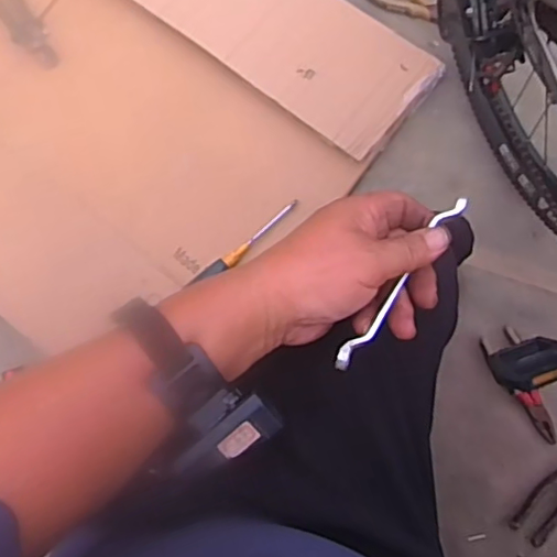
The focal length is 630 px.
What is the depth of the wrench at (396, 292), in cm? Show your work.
Edge pixels: (461, 197), (337, 370)
Physical span parallel to the image plane: about 13.7 cm
Span in the image = sqrt((461 - 337)^2 + (370 - 197)^2) = 213 px
Depth = focal length * physical span / span in the image = 630 * 13.7 / 213 = 40.5 cm
